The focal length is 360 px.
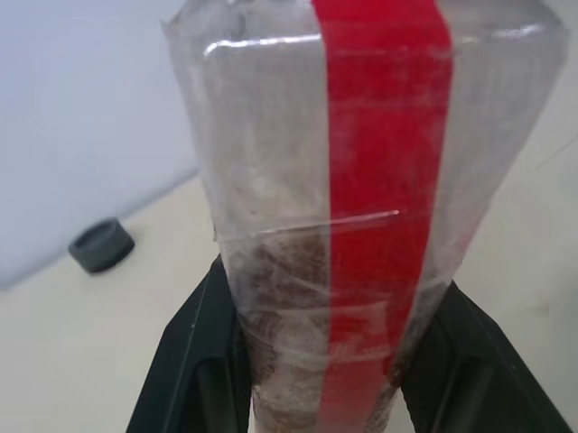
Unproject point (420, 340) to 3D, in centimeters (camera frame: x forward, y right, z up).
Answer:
(6.4, 2.3, -2.2)

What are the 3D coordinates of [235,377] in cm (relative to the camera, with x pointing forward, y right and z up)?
(5.9, -0.9, -2.6)

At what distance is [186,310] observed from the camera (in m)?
0.06

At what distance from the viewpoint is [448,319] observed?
0.06 m

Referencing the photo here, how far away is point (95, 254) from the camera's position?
0.42 metres

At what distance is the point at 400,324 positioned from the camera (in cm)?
6.1

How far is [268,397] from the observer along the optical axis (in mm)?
71

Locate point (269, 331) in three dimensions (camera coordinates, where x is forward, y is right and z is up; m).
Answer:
(0.061, -0.004, -0.020)

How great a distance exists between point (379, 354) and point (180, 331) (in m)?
0.04

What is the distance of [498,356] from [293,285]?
0.04 m

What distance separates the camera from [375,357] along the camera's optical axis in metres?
0.06

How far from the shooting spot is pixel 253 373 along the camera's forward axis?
0.226ft

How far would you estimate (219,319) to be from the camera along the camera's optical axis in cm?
6.0

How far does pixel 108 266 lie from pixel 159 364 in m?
0.42

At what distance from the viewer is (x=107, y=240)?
423 mm
